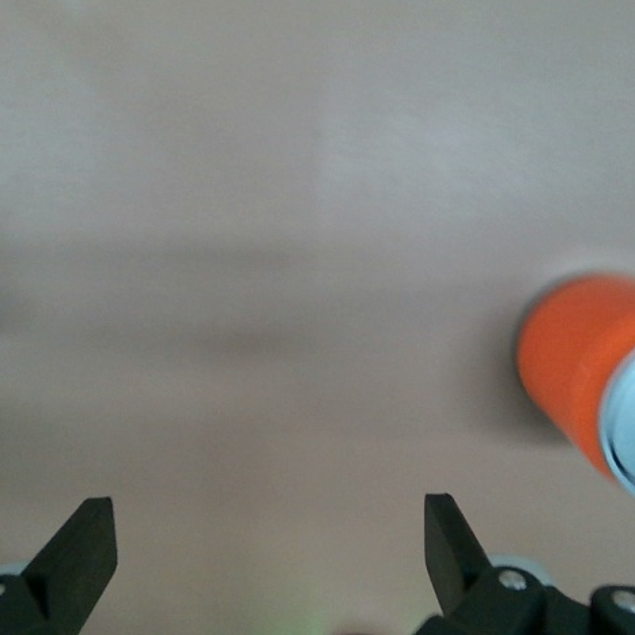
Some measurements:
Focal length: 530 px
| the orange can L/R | right |
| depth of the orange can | 426 millimetres |
